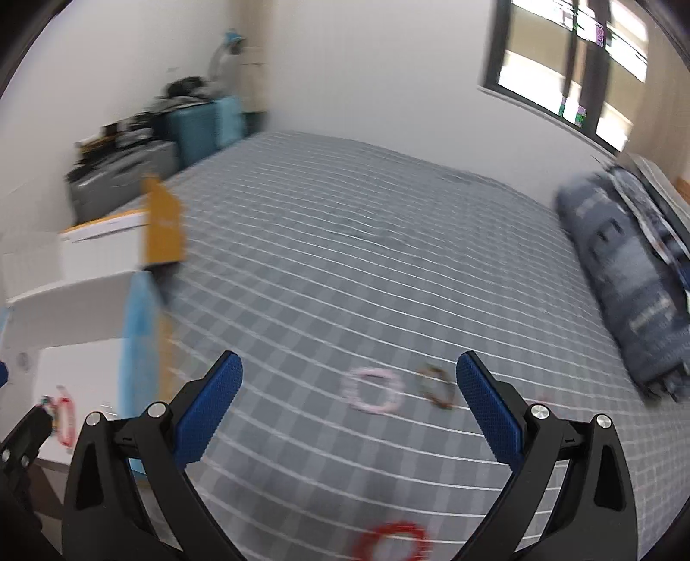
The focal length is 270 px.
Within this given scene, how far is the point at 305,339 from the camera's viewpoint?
366 millimetres

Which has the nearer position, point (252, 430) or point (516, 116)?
point (252, 430)

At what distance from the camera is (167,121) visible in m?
0.72

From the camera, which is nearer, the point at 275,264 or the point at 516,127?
the point at 275,264

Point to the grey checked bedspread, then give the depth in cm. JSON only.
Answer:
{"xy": [367, 242], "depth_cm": 59.3}

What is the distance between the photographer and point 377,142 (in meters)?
1.04

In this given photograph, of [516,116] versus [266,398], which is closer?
[266,398]

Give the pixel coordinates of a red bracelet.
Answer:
[393, 542]

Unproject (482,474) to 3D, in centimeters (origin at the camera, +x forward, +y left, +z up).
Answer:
(23.2, -16.0, -23.7)

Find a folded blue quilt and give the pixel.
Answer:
[625, 276]

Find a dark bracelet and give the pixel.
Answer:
(437, 387)

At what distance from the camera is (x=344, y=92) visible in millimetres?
943

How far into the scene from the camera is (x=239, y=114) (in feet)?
3.16

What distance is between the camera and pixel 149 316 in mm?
248

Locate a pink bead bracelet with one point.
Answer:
(374, 391)

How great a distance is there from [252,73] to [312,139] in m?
0.45

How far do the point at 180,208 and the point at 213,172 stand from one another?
1.511 ft

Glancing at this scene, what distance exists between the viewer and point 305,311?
0.41 m

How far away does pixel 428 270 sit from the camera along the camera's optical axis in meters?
0.55

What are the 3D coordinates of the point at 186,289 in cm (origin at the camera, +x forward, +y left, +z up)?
(39.3, 28.5, -1.4)

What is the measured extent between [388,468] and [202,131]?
1206 mm

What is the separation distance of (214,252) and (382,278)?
13.35 inches
